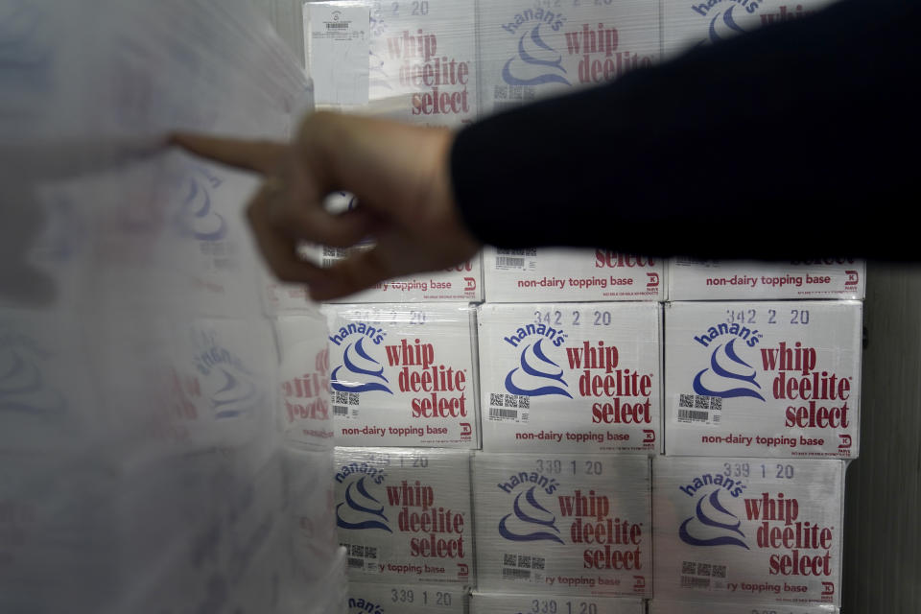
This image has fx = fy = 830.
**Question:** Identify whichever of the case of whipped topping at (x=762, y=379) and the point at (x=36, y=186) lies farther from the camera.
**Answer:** The more distant is the case of whipped topping at (x=762, y=379).

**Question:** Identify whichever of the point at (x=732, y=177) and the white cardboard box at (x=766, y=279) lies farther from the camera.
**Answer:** The more distant is the white cardboard box at (x=766, y=279).

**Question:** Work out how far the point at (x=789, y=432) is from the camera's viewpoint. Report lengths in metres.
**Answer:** Somewhere near 1.427 metres.

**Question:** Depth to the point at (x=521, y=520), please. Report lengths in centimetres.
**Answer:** About 149.8 centimetres from the camera.

